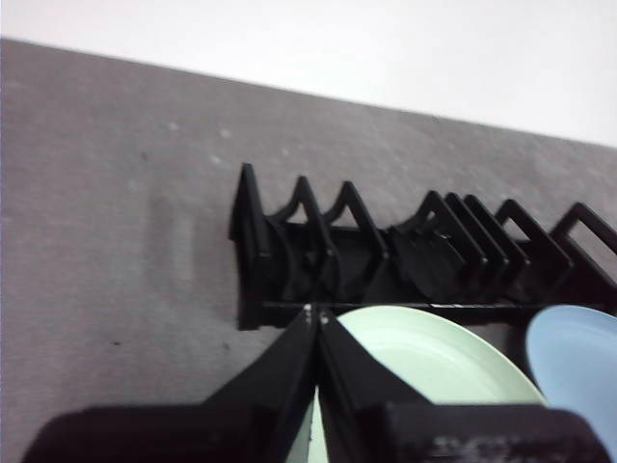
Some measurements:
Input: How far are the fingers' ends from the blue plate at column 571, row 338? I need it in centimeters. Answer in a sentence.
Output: Distance from the claw tips to the blue plate at column 571, row 338 is estimated at 40.2 cm.
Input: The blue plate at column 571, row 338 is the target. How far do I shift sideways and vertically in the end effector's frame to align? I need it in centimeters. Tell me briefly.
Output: Go 24.9 cm right and 17.7 cm down.
